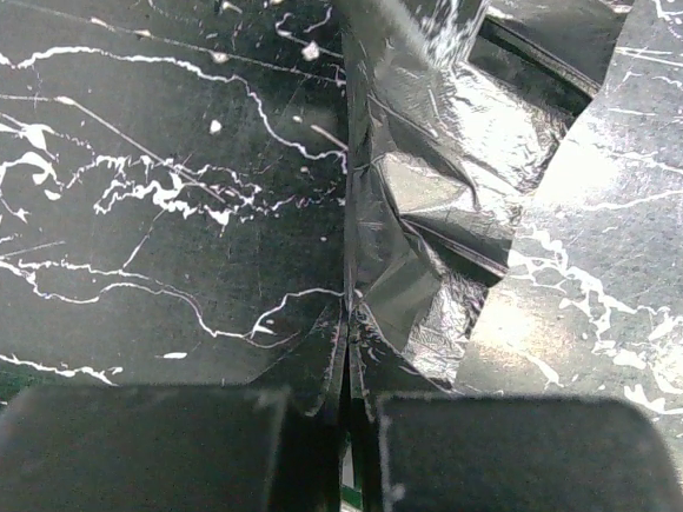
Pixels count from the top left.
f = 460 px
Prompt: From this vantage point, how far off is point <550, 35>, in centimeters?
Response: 17.7 centimeters

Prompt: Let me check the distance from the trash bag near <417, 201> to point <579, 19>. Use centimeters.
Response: 9.6 centimeters

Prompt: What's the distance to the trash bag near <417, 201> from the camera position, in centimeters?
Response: 19.3 centimeters

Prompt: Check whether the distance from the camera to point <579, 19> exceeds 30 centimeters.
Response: no

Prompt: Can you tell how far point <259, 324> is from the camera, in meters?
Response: 0.205 meters

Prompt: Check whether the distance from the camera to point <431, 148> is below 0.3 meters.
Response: yes

